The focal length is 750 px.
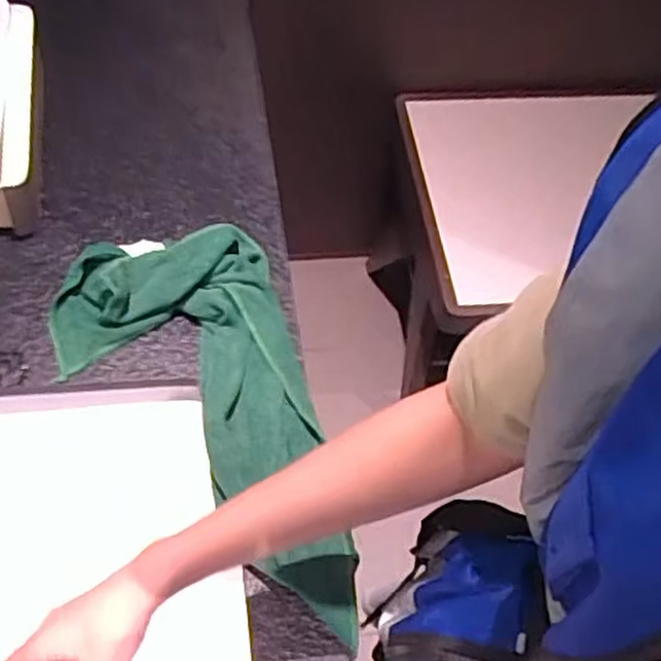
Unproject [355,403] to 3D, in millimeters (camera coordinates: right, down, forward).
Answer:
(51, 162, 1649)

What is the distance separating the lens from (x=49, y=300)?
2.130ft

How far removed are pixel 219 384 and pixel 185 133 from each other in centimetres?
31.2

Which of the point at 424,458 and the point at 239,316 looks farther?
the point at 239,316

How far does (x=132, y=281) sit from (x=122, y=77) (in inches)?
11.87

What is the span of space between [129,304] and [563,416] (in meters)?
0.43

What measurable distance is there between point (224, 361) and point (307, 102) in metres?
1.18

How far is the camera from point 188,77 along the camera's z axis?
834mm

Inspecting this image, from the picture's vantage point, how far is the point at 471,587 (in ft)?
1.41

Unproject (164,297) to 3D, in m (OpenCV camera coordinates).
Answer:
(-0.143, -0.028, 0.643)

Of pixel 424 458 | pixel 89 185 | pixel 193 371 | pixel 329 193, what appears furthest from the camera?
pixel 329 193

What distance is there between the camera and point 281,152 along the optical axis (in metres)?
1.73

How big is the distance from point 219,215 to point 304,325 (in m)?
0.95

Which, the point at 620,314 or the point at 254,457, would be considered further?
the point at 254,457

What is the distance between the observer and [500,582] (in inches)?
16.59

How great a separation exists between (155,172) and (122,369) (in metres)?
0.23

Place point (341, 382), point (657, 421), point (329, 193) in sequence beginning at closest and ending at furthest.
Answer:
point (657, 421) < point (341, 382) < point (329, 193)

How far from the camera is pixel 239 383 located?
0.61 meters

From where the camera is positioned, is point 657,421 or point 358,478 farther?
point 358,478

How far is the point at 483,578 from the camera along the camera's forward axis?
16.80 inches

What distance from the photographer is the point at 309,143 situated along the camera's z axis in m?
1.76

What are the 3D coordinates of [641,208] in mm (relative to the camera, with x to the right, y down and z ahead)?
(90, -35, 240)

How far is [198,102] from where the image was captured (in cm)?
80.9
